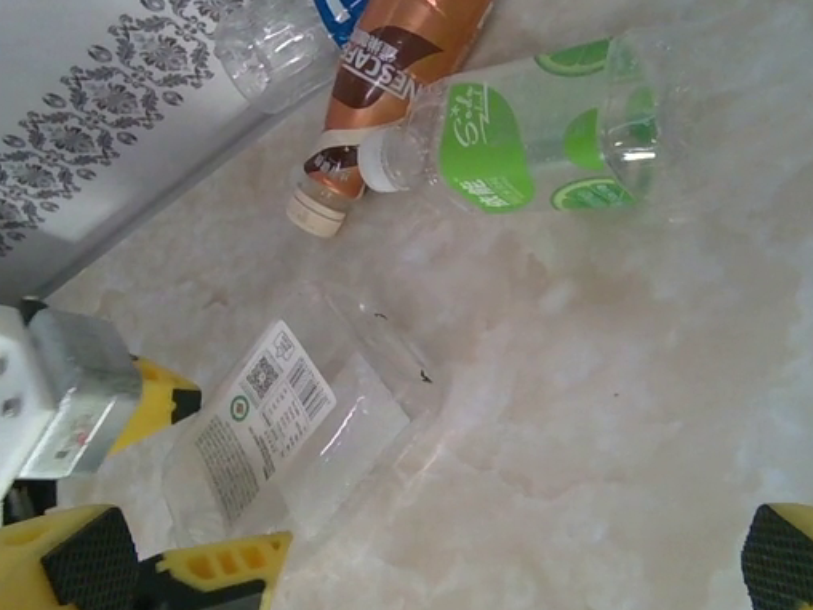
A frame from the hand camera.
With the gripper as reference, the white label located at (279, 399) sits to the left.
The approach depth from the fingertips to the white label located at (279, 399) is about 17.3 cm.
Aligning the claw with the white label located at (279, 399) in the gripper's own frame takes 7.3 cm to the left and 9.6 cm down.
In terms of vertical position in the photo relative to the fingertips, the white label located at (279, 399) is further up.
